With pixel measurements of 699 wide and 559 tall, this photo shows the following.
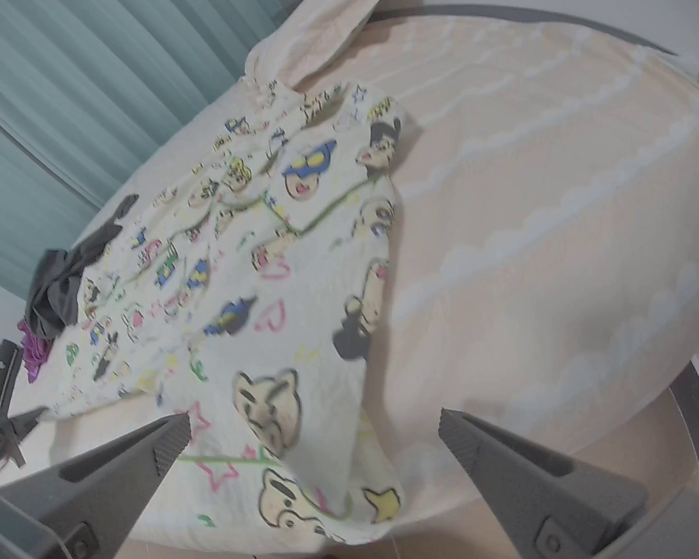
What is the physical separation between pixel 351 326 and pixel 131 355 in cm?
23.1

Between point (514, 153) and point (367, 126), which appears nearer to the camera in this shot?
point (514, 153)

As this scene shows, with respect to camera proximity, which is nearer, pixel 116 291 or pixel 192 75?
pixel 116 291

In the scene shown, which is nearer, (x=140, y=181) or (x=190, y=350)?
(x=190, y=350)

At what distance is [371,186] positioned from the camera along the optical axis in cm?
19.2

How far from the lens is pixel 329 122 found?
297 mm

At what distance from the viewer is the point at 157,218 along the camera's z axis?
13.41 inches

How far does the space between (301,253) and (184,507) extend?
0.636ft

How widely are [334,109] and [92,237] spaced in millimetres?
647

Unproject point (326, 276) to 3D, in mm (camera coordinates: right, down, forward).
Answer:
(-13, -2, 153)

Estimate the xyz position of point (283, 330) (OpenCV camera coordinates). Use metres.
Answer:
(-0.035, 0.028, 0.139)

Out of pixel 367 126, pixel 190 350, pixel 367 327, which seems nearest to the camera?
pixel 367 327

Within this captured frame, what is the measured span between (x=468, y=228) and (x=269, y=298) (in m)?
0.127

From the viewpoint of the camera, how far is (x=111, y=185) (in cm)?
121.4

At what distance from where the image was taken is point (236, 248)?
209 mm

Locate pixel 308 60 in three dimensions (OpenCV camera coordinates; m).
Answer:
(-0.061, -0.409, 0.405)

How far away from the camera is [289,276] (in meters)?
0.164

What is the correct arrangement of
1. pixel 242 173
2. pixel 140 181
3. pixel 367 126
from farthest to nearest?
pixel 140 181, pixel 242 173, pixel 367 126

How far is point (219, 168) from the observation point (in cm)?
33.1

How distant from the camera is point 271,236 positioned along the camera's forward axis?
20.4cm

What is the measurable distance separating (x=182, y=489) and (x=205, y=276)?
0.171 metres

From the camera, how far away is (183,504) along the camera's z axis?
12.0 cm

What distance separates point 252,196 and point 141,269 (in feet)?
0.675
